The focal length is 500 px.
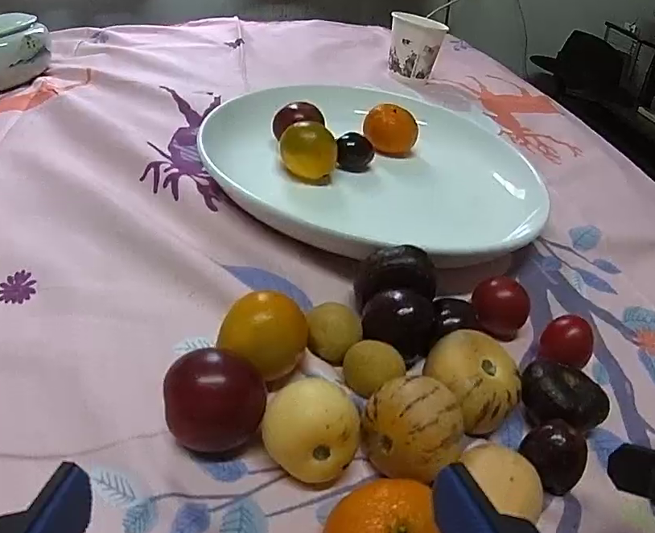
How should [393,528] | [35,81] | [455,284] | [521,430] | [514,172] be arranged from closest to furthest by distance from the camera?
1. [393,528]
2. [521,430]
3. [455,284]
4. [514,172]
5. [35,81]

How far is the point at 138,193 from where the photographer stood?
1.048ft

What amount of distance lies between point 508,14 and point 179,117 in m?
1.26

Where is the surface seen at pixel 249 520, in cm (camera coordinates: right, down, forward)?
(-2.7, 9.2, 16.2)

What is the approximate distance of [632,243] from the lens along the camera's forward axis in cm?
36.4

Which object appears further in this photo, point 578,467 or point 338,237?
point 338,237

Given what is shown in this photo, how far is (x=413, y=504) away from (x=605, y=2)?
5.631ft

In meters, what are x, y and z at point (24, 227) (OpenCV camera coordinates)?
(-0.195, -0.031, 0.279)

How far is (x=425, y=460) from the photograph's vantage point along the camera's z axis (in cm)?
16.4

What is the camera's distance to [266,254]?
281 millimetres

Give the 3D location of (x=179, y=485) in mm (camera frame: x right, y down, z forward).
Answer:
(-55, 82, 168)

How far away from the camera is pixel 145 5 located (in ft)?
3.49

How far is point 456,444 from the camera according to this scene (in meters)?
0.17

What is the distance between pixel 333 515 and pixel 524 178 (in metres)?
0.31

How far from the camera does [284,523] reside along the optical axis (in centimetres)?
16.3

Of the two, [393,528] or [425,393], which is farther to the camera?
[425,393]

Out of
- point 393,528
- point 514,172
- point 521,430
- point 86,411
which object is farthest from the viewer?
point 514,172

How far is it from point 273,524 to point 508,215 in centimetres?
27.5

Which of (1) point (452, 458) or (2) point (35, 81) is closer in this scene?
(1) point (452, 458)

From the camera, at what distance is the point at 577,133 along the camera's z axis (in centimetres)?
53.9

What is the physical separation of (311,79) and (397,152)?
8.52 inches

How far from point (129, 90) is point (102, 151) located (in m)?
0.15

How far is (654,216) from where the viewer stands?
410 millimetres
